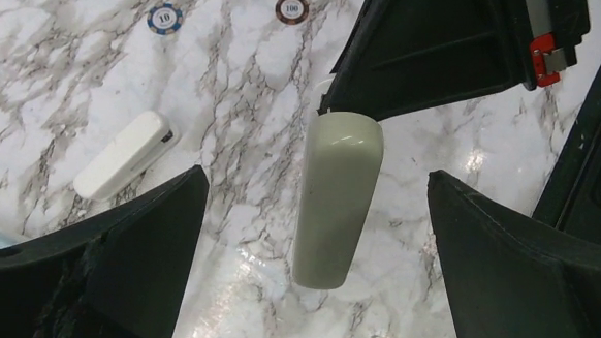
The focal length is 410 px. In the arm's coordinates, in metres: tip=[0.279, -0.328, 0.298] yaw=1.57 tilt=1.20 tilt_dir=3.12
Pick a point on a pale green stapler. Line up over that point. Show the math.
Pale green stapler: pixel (336, 196)
Where the gripper would land: (315, 186)
Gap right in the picture ≈ 0.009 m
Gap up in the picture ≈ -0.003 m
Picture right, in the arm's axes = (cos(yaw), sin(yaw)) = (cos(1.57), sin(1.57)) = (0.001, 1.000)
Picture up, in the arm's axes = (-sin(yaw), cos(yaw)) = (-1.000, 0.001)
Move = gap right × picture right + gap up × picture up = 0.009 × (0.001, 1.000) + (-0.003) × (-1.000, 0.001) = (0.003, 0.009) m
Target = tip + move = (0.279, -0.328) + (0.003, 0.009) = (0.282, -0.319) m
Distance to move = √(0.003² + 0.009²) = 0.009 m
Lined up already (within 0.02 m)? 0.009 < 0.02, so yes
